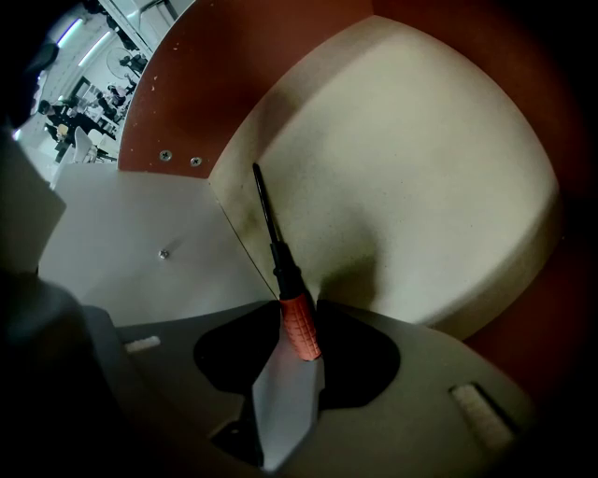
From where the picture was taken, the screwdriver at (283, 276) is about 4.3 inches away.
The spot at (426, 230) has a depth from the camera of 2.6 inches.
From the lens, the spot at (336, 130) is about 3.2 inches away.
